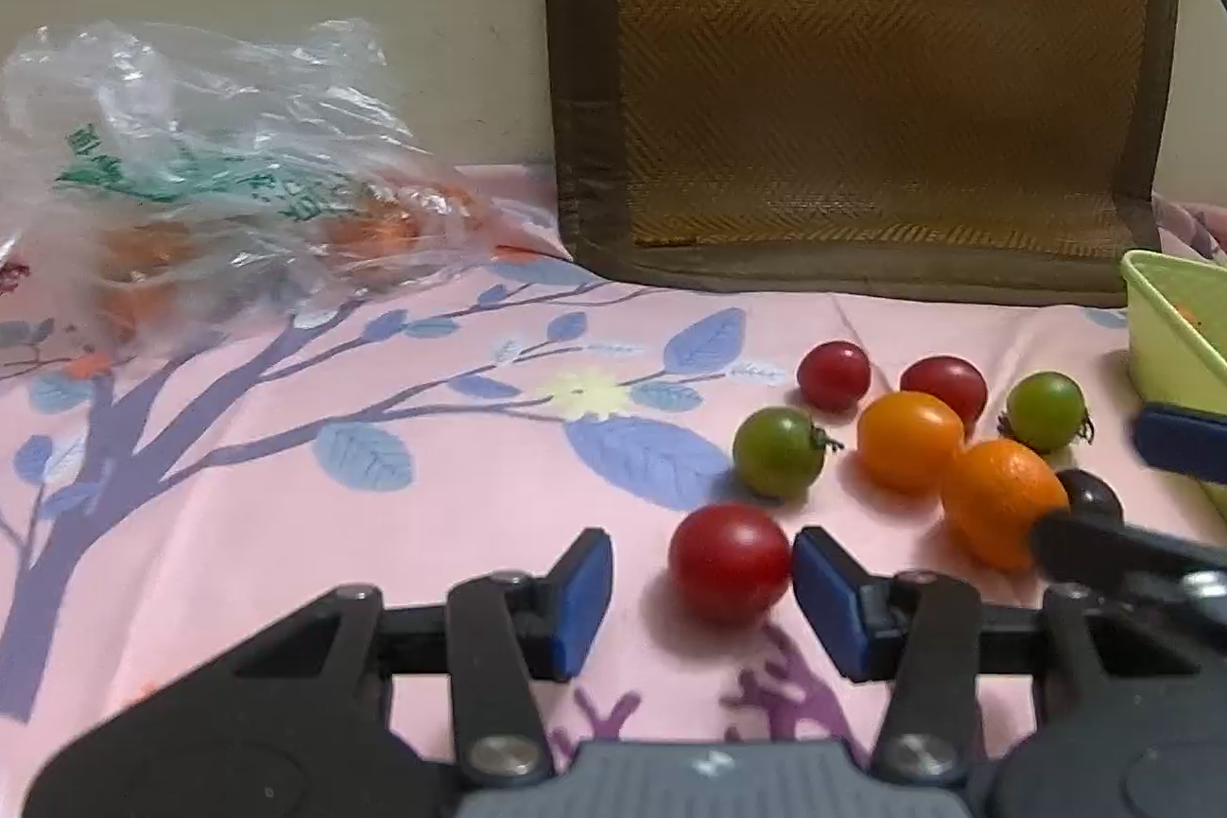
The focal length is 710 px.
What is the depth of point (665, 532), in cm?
19.3
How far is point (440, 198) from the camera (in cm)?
31.1
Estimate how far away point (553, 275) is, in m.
0.325
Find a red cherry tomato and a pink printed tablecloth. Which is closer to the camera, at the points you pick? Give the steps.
Red cherry tomato: pixel (730, 564), depth ~ 15.7 cm
Pink printed tablecloth: pixel (316, 487), depth ~ 18.8 cm
Comparison: 15.7 < 18.8
Answer: red cherry tomato
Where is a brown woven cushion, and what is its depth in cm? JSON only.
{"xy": [866, 13], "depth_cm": 33.0}
